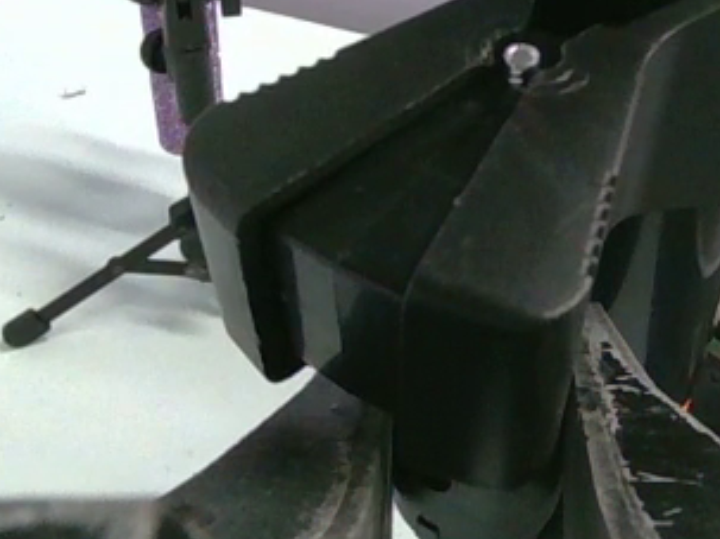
The distance between the lens and the surface at (x=60, y=224) is 25.0 inches.
The distance between the lens and the surface at (x=481, y=53) is 3.9 inches.
The distance between the lens and the surface at (x=139, y=153) is 26.8 inches.
The distance between the lens and the surface at (x=86, y=440) is 20.6 inches.
The distance between the lens and the surface at (x=619, y=34) is 3.9 inches.
The distance between the lens and the surface at (x=381, y=250) is 3.4 inches.
The distance between the lens and the surface at (x=291, y=205) is 3.6 inches.
